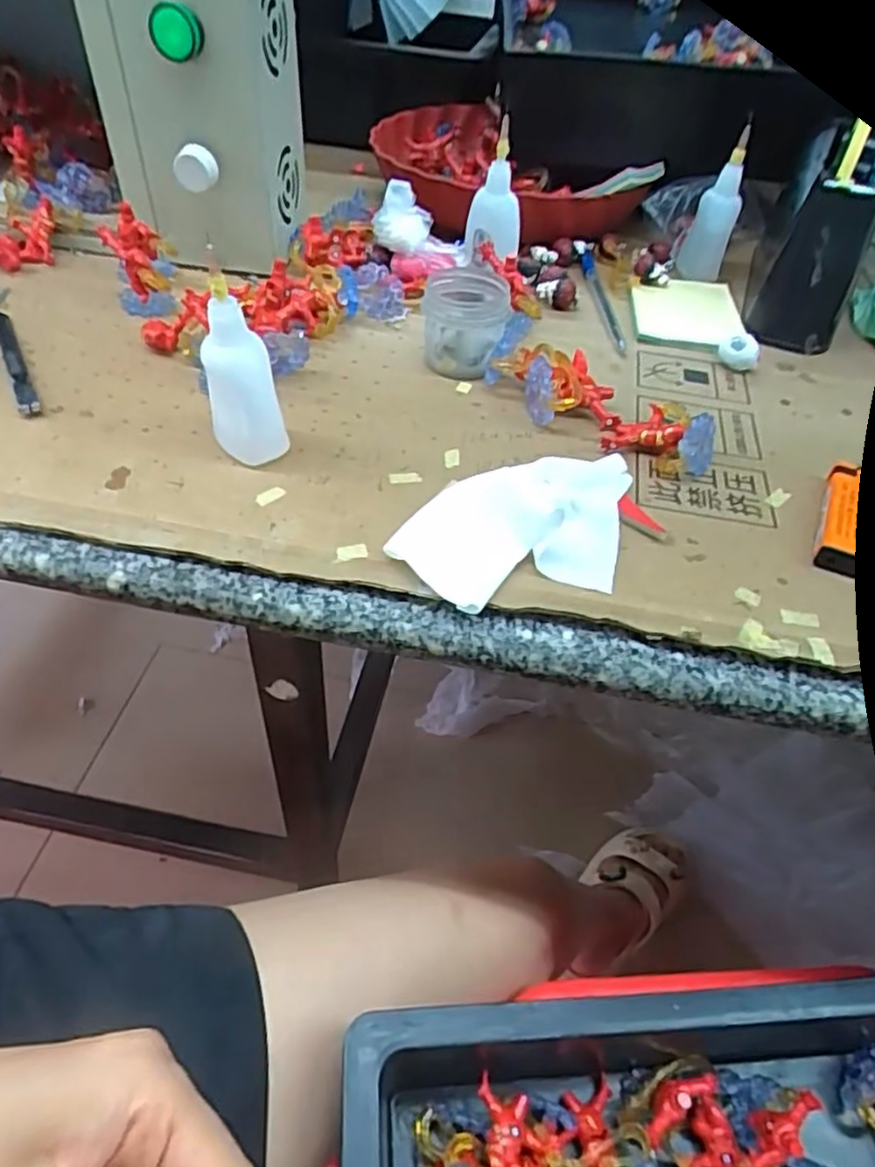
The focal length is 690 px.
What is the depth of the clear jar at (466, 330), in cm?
42.6
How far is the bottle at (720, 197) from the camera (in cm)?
51.2
